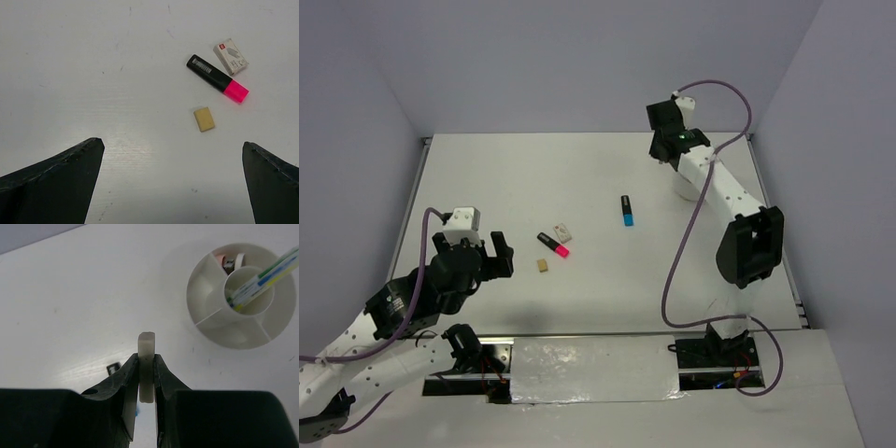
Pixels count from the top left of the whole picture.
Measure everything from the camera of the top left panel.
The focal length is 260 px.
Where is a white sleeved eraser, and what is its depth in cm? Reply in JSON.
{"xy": [231, 57], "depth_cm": 41.0}
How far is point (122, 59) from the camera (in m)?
0.40
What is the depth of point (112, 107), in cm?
38.1
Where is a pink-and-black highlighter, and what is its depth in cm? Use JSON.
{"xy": [218, 80], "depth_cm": 39.8}
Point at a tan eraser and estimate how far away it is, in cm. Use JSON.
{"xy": [204, 118], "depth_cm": 38.5}
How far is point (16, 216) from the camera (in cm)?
7.5
